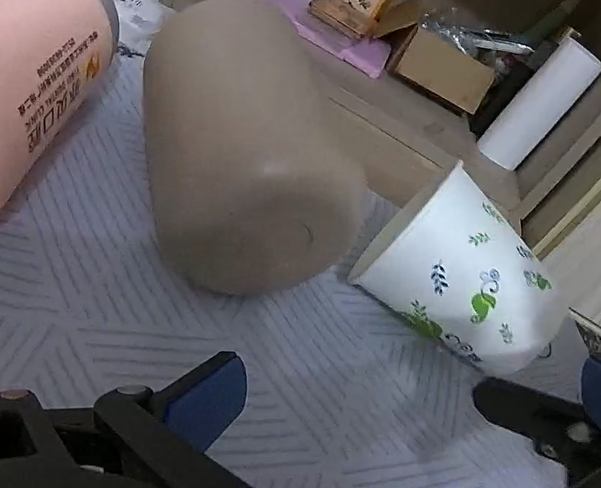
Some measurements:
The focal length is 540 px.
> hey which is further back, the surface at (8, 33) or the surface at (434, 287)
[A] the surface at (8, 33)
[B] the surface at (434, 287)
[B]
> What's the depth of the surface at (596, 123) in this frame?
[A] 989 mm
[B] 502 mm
[B]
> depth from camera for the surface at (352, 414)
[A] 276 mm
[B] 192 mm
[B]
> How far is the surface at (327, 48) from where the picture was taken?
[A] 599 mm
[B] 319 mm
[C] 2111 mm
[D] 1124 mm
[A]
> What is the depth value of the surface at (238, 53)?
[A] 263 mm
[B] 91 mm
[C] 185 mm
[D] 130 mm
[C]
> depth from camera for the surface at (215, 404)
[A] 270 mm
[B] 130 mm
[B]
